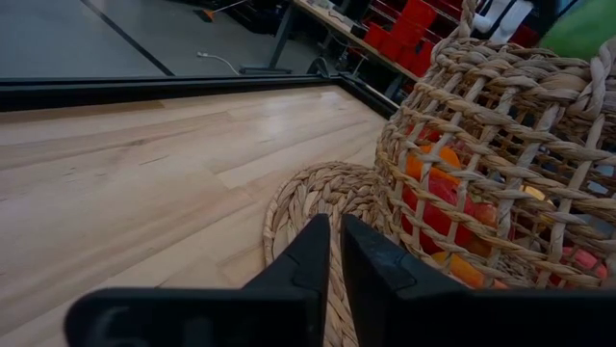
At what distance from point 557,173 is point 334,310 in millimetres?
179

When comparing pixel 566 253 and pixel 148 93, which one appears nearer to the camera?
pixel 566 253

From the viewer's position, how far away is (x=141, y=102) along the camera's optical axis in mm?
350

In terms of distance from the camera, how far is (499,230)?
18.2cm

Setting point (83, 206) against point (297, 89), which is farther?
point (297, 89)

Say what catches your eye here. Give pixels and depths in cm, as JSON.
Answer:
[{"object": "mat", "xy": [318, 197], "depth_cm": 34.9}]

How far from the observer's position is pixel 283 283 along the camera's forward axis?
0.06 meters

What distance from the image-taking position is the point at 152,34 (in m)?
2.84

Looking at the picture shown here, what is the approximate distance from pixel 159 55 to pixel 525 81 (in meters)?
2.92

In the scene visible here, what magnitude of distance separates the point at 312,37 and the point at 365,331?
483.8 centimetres

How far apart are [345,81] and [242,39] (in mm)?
3533

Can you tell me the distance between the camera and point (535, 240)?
18.5cm

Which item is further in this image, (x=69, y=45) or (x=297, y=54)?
(x=297, y=54)

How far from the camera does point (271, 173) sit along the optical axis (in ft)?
1.18

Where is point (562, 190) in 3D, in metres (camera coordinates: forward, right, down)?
(0.166, 0.136, 0.008)

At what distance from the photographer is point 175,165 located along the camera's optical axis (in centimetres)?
29.8

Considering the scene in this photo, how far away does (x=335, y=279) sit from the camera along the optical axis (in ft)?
0.89

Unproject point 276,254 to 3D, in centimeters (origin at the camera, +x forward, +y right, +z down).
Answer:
(26.3, -2.8, 6.6)
